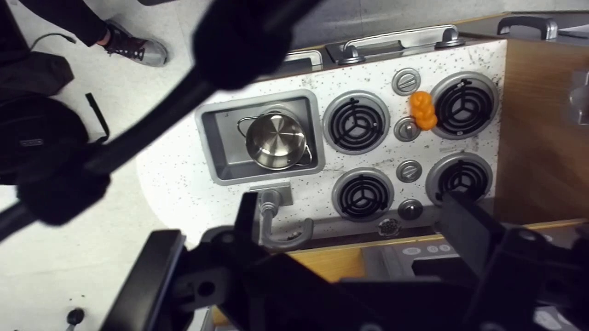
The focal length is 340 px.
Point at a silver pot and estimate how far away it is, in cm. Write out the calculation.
Pixel: (277, 146)
Edge pixels: (246, 148), (305, 134)
Span in the image = sqrt((305 - 246)**2 + (148 - 134)**2) = 61 px
True span ~ 13.1 cm
Depth = focal length * true span / span in the image = 340 * 13.1 / 61 = 73.0 cm
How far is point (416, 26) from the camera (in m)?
1.103
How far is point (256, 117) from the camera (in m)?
0.719
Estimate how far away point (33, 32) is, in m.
1.238
